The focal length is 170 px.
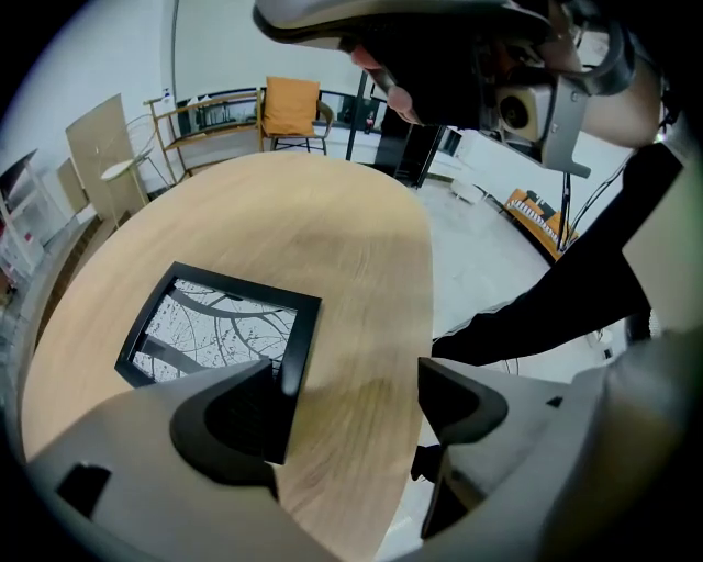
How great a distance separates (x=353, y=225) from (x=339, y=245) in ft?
0.15

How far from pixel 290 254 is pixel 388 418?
17.3cm

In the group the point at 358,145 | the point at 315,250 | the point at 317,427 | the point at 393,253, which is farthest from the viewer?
the point at 358,145

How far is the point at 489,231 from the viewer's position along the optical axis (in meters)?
1.53

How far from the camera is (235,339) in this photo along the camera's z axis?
10.8cm

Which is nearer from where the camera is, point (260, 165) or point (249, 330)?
point (249, 330)

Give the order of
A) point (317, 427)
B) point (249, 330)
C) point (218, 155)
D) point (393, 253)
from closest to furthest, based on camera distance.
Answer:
1. point (317, 427)
2. point (249, 330)
3. point (393, 253)
4. point (218, 155)

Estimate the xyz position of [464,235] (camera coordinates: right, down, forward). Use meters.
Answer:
(1.010, -0.411, 1.289)

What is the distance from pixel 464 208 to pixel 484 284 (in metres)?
1.26

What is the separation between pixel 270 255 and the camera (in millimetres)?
164

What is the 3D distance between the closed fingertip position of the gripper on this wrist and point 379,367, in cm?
2.2

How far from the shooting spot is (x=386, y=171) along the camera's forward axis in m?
1.50

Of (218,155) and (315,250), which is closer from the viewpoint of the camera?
(315,250)

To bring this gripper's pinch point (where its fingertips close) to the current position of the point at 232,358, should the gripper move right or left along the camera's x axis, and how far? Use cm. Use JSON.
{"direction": "left", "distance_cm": 10.6}

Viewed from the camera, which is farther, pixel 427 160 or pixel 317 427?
pixel 427 160

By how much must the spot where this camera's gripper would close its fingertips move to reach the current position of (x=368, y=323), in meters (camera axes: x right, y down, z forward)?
(0.007, -0.017, 0.031)

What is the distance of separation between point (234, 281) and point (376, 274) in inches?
5.51

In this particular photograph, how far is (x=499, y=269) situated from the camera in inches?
44.49

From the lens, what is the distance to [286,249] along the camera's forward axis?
17.3 centimetres

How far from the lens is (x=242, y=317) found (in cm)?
11.9

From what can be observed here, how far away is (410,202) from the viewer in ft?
1.00

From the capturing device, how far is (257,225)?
188mm

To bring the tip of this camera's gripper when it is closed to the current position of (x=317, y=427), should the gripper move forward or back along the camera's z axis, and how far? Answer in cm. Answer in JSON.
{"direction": "back", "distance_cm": 2.2}

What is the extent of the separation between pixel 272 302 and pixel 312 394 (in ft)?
0.26

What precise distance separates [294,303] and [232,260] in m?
0.09

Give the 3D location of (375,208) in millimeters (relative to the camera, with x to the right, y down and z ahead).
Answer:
(40, -122, 260)

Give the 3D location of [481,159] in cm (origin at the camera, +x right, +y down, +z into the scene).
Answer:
(201.0, -187.6, 181.2)
